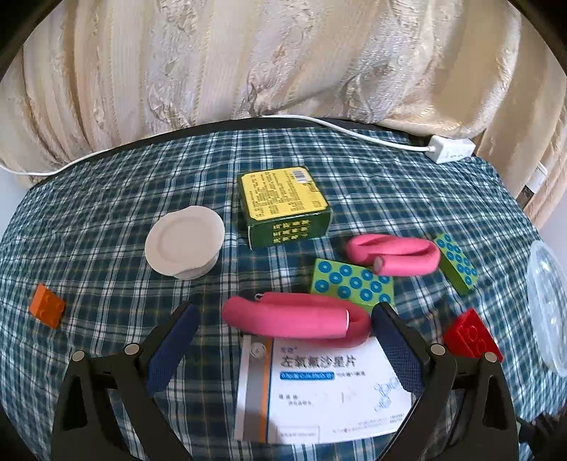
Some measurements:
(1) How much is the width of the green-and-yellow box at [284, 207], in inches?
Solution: Close to 2.5 in.
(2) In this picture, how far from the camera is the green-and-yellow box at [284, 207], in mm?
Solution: Depth: 162 mm.
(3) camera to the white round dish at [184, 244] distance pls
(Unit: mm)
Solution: Looks like 152 mm.
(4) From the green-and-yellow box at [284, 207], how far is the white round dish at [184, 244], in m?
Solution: Roughly 0.081 m in a straight line.
